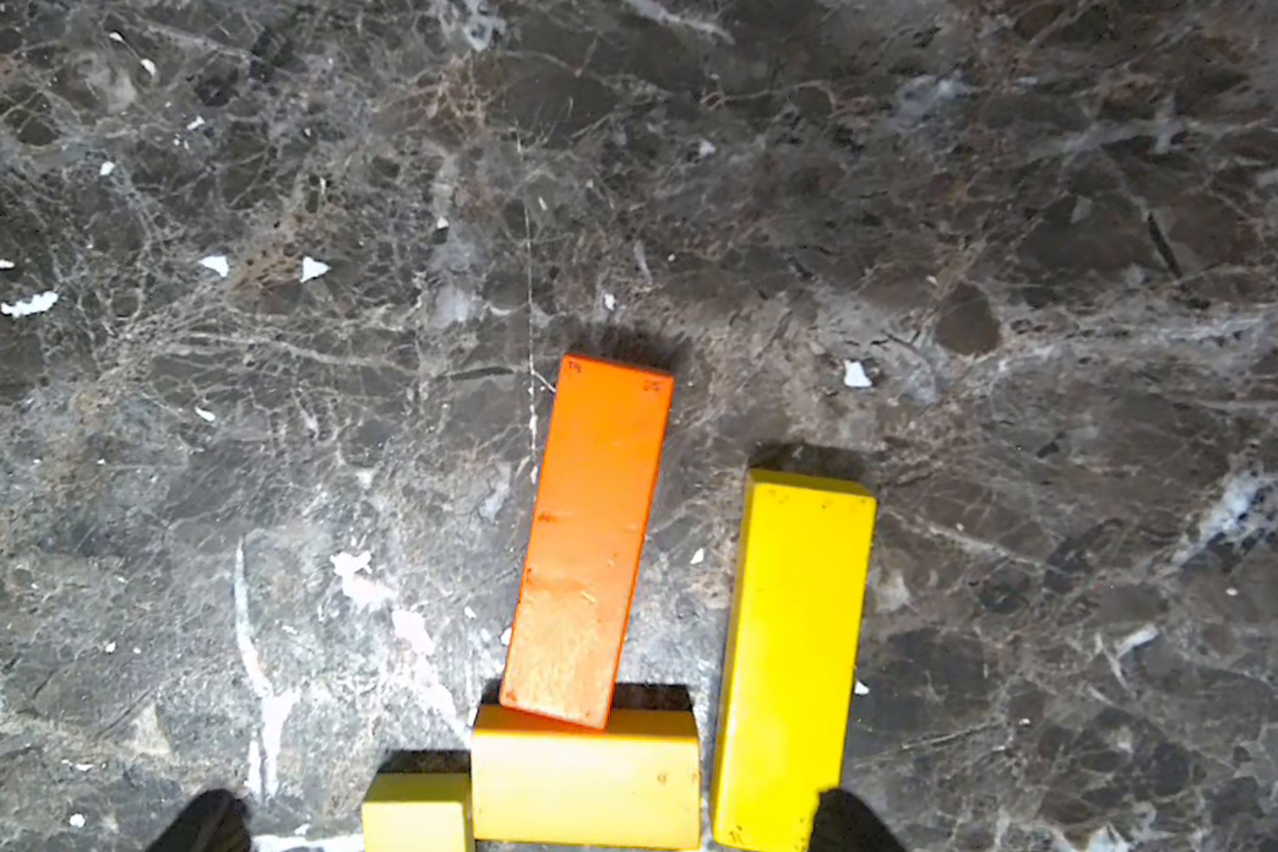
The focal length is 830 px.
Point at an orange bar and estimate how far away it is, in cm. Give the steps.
Location: (607, 428)
Edges: (552, 716), (618, 365)
Size in the image = √((618 − 552)² + (716 − 365)²) = 357 px
Real size ≈ 8.8 cm
Distance from the camera = focal length × real size ÷ size in the image = 830 × 8.8 ÷ 357 = 20.5 cm
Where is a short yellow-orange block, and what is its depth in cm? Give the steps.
Location: (566, 785)
Edges: (472, 773), (699, 781)
Size in the image = √((699 − 472)² + (781 − 773)²) = 227 px
Real size ≈ 5.9 cm
Distance from the camera = focal length × real size ÷ size in the image = 830 × 5.9 ÷ 227 = 21.6 cm
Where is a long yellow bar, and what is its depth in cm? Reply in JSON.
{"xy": [419, 806], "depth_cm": 22.4}
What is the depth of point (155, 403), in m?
0.239
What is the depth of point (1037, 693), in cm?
21.8
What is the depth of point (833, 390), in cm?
21.8
